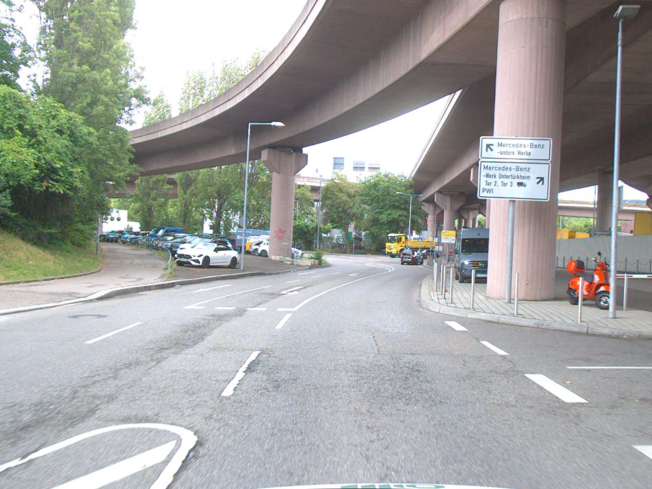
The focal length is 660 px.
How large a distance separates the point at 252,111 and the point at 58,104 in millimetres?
27309

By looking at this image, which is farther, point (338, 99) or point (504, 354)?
point (338, 99)

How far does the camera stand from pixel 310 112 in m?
47.8

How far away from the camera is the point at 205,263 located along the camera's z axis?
1479 inches

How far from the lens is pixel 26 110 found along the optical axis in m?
24.9

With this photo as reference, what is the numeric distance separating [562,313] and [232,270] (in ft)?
81.5

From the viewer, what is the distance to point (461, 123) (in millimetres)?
58458

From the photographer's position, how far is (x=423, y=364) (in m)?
8.97

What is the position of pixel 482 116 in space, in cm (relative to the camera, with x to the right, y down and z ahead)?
(1299, -1013, 5394)

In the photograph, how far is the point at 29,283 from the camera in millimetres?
21340

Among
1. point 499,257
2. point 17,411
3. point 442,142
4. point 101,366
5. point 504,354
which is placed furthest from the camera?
point 442,142

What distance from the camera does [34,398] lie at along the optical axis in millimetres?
6767

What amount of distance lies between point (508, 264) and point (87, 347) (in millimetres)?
12671

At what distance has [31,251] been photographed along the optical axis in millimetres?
25003

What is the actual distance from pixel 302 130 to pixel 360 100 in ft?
39.9

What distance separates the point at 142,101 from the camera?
1361 inches

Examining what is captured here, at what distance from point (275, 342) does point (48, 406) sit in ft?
15.7

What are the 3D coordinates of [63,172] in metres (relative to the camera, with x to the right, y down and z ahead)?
(-10.16, -2.65, 26.01)

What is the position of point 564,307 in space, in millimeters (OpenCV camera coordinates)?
(6199, 1566, 16805)

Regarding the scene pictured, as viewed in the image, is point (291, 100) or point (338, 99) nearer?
point (338, 99)

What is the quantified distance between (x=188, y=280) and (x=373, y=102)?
50.5 ft

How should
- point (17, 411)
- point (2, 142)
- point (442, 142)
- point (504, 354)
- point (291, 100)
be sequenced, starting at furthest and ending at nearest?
point (442, 142) > point (291, 100) > point (2, 142) > point (504, 354) > point (17, 411)

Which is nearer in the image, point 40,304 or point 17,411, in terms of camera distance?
point 17,411
